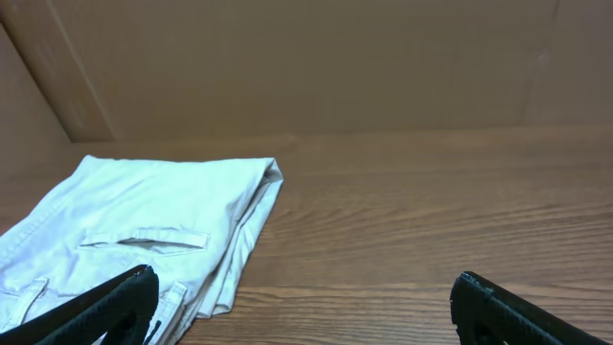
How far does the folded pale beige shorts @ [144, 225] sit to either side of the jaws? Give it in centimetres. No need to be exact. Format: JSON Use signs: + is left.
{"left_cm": 17}
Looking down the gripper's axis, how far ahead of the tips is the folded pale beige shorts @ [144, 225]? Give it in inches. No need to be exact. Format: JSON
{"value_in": 8}
